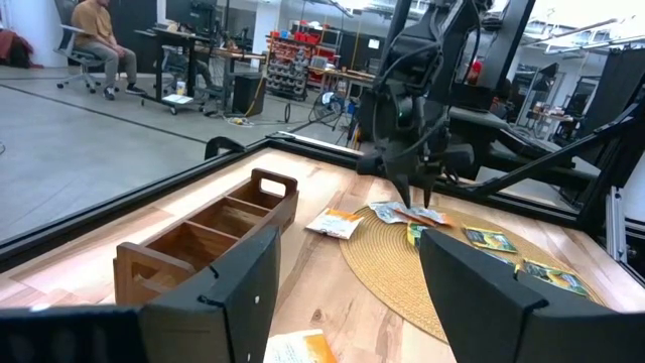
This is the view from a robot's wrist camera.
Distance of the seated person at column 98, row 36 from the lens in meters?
3.68m
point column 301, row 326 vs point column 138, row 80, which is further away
Point column 138, row 80
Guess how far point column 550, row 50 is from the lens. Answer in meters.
4.05m
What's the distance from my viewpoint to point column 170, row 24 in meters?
3.83m
